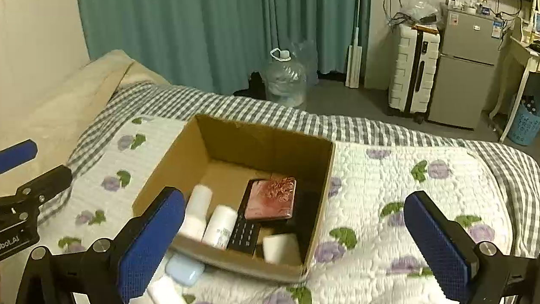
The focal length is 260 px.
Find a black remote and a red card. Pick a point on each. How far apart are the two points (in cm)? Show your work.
Black remote: at (245, 231), depth ≈ 34.5 cm
Red card: at (272, 199), depth ≈ 37.2 cm
Gap across the image ≈ 5.7 cm
Depth gap = 37.2 − 34.5 = 2.7 cm
Distance = √(gap across the image² + depth gap²) = √(5.7² + 2.7²) = 6.3 cm
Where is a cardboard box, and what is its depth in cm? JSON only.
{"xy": [227, 143], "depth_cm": 41.5}
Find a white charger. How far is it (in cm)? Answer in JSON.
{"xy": [165, 295], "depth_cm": 24.9}
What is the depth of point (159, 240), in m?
0.078
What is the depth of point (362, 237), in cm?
33.4
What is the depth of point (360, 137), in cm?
49.7
